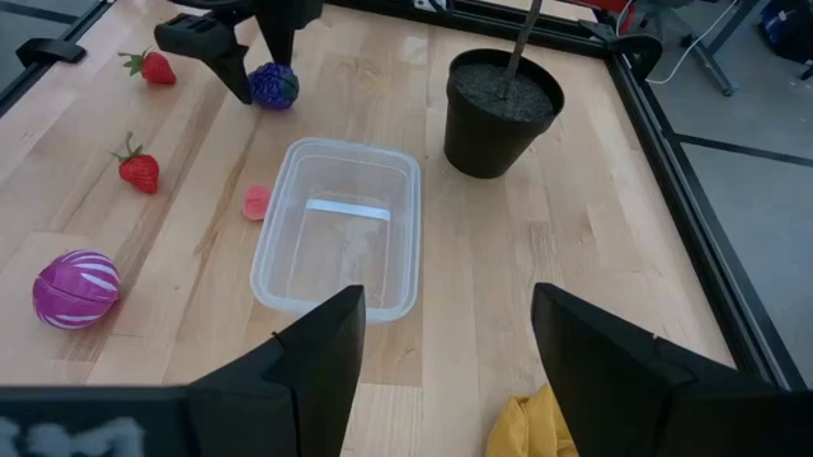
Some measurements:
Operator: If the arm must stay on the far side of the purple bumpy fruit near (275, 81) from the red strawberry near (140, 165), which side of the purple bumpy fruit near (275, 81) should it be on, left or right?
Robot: right
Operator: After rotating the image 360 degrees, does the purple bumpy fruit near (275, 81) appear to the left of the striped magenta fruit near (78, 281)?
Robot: no
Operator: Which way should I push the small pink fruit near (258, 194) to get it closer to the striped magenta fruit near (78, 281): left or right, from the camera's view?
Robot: left
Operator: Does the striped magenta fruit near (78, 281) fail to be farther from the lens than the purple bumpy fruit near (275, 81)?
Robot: yes
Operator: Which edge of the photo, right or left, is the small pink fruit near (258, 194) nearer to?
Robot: left
